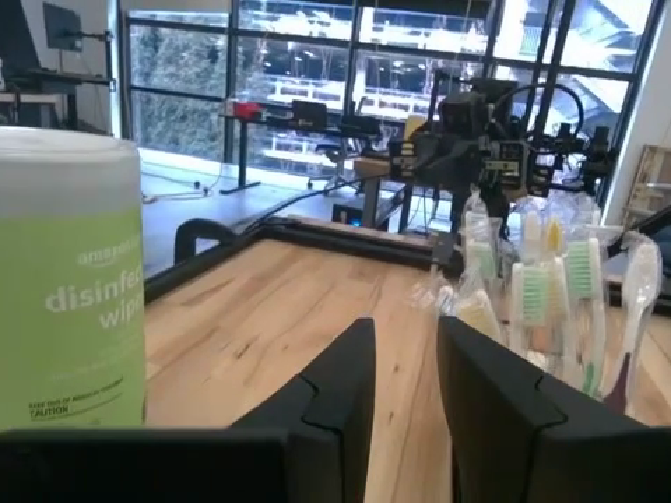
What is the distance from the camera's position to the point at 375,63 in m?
4.435

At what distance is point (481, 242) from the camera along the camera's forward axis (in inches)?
11.53

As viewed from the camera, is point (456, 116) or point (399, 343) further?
point (456, 116)

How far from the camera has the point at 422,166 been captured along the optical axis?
0.524 meters

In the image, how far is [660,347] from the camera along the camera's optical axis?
56.3cm

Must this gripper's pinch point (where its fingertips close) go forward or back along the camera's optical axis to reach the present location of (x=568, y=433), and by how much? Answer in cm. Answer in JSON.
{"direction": "back", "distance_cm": 5.5}

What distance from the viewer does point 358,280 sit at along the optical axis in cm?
68.1

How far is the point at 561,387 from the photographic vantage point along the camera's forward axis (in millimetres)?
67

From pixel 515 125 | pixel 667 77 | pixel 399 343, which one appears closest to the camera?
pixel 399 343

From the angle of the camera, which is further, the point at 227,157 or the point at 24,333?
the point at 227,157

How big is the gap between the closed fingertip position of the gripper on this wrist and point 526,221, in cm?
17.3

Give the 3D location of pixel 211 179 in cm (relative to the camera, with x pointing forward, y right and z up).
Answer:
(490.4, -129.8, 76.2)

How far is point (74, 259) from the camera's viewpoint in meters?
0.239

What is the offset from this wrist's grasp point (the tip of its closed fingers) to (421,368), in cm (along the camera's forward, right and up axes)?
(35.8, 7.2, -10.2)

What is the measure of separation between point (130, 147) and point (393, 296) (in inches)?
17.07

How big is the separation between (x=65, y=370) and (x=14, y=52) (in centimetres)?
427.6

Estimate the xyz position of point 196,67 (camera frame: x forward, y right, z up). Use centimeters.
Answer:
(498.0, -148.4, 197.6)

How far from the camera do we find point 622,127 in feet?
13.424

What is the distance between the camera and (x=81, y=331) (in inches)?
9.94

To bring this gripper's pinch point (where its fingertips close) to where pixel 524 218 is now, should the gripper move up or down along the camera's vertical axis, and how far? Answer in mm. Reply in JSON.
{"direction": "up", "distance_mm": 39}

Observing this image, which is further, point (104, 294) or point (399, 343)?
point (399, 343)

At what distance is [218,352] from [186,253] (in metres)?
0.316

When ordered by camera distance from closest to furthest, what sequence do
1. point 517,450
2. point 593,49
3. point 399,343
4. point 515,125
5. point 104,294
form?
point 517,450 < point 104,294 < point 399,343 < point 515,125 < point 593,49

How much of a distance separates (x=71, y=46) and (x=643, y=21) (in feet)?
16.688

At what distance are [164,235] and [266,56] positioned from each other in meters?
2.391

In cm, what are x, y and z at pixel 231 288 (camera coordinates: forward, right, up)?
(60.9, -13.6, -4.9)

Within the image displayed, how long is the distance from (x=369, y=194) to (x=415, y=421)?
1.843m
